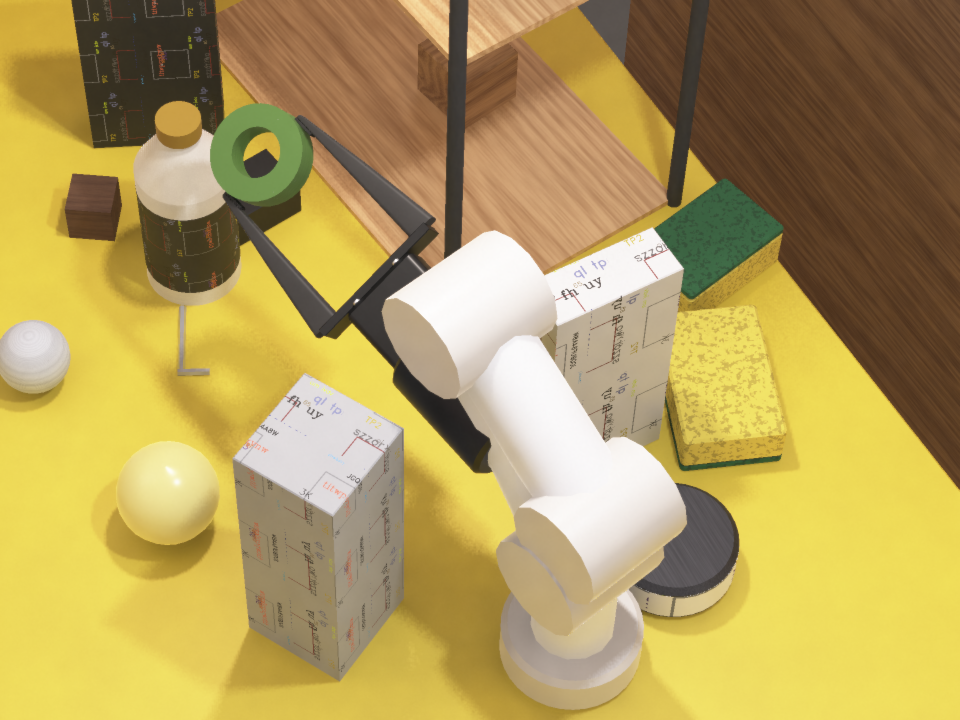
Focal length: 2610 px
Which of the block at (93, 207) or the box at (322, 524) is the shorter distance from the camera?
Answer: the box
The spot at (574, 606) vs the spot at (690, 99): is the first one farther from the camera? Return a boolean.
Answer: false
What is the Euclidean distance between the block at (93, 207) and the spot at (574, 606)? Round it.
Answer: 50 centimeters
What distance is the hex key at (182, 348) from the camera at? Round it.
Answer: 179 centimeters
